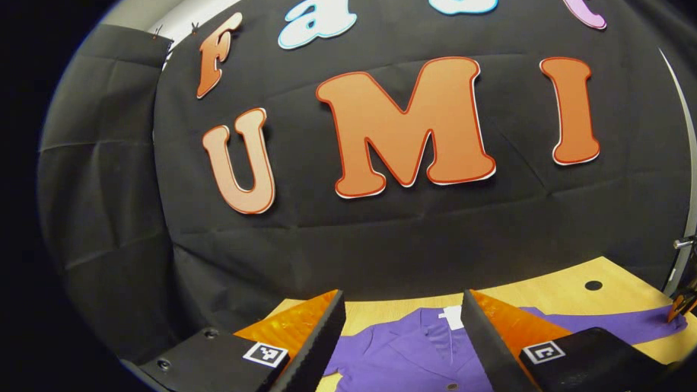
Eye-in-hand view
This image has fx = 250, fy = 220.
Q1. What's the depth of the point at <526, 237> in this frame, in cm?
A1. 50.0 cm.

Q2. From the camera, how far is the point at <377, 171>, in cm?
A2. 56.5 cm.

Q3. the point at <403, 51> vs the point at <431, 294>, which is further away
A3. The point at <431, 294>.

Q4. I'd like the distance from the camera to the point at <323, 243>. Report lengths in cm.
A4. 69.2 cm.

